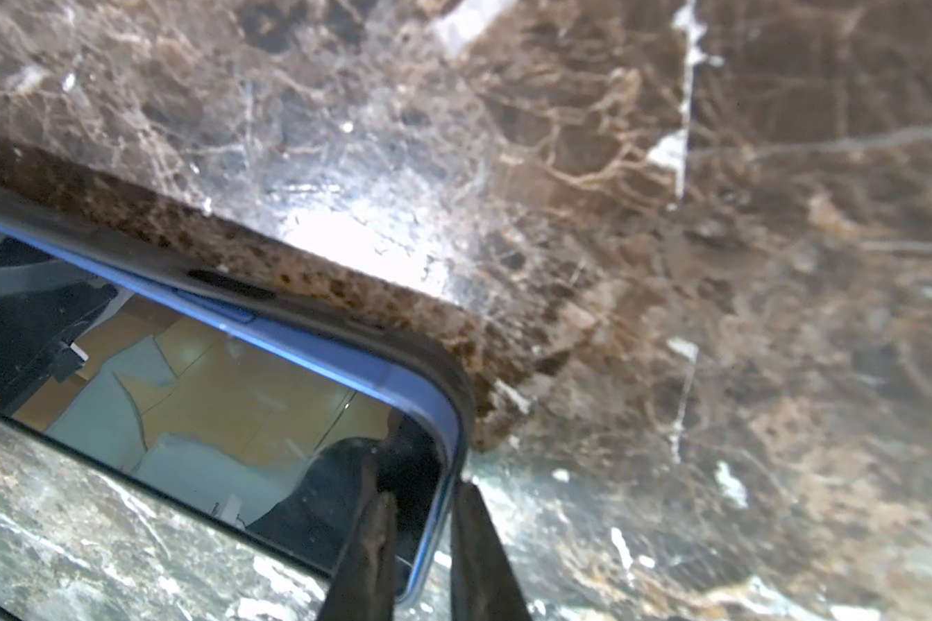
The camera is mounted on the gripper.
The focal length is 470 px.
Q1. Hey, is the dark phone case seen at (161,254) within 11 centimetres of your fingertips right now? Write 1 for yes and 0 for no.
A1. 1

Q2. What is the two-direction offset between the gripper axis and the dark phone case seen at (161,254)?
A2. left: 5.3 centimetres, up: 4.2 centimetres

